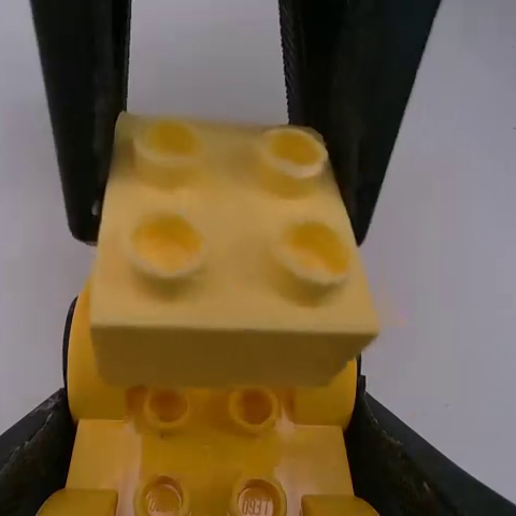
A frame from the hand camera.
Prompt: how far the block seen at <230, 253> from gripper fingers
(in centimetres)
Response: Estimated at 5.6 cm.

